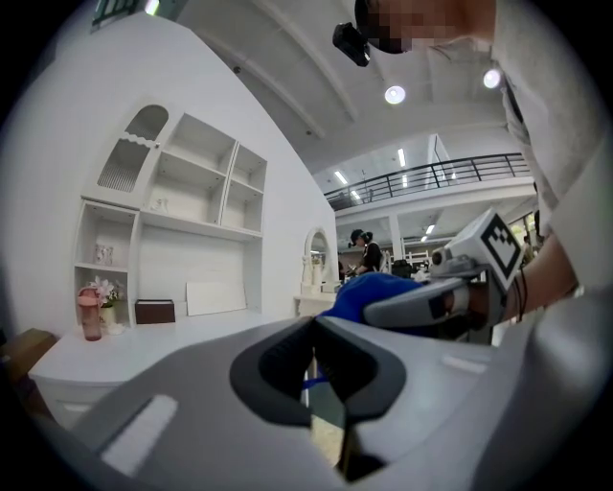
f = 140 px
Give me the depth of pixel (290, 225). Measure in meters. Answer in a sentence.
In camera coordinates, pixel (290, 225) has a depth of 1.534 m.
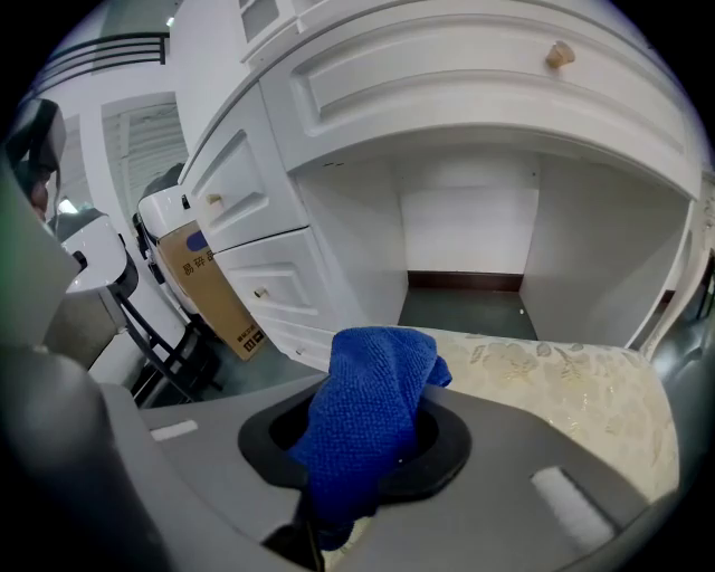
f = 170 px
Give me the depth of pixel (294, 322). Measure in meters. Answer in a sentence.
In camera coordinates, pixel (294, 322) has a depth of 0.418 m.
